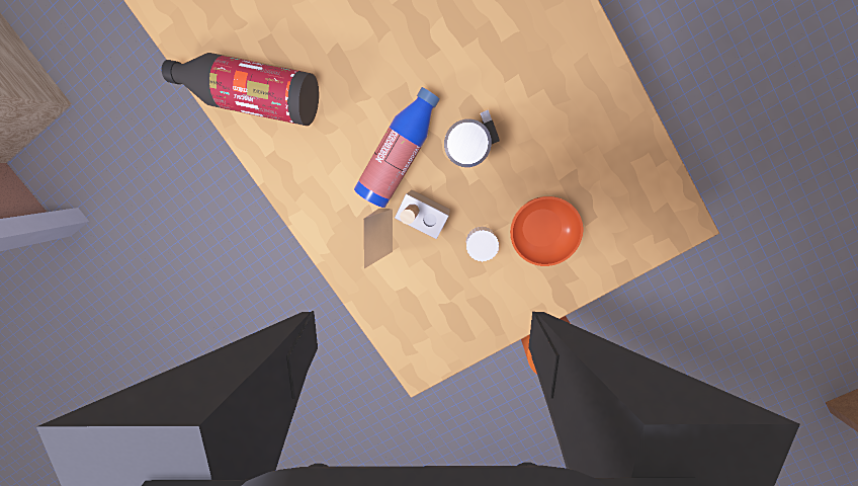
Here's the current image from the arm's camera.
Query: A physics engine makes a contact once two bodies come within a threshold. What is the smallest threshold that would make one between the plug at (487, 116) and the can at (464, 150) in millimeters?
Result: 6 millimeters
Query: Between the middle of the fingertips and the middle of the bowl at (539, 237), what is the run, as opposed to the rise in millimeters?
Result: 144 millimeters
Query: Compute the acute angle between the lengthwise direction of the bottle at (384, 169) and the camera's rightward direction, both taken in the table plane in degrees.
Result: 58 degrees
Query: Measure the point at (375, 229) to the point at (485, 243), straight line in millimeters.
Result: 159 millimeters
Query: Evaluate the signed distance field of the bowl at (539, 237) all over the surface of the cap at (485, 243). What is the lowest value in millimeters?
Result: 18 millimeters
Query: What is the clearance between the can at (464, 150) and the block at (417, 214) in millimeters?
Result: 67 millimeters
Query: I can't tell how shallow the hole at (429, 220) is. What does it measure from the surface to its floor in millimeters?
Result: 11 millimeters
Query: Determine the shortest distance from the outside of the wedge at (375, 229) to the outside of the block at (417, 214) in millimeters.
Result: 13 millimeters
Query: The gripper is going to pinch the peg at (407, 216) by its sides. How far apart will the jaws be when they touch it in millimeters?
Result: 19 millimeters
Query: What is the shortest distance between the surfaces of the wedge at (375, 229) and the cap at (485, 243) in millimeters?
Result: 114 millimeters
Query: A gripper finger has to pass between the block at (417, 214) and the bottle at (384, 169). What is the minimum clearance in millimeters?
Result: 18 millimeters
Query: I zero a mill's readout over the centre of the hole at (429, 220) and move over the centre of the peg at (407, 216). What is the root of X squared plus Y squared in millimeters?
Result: 27 millimeters
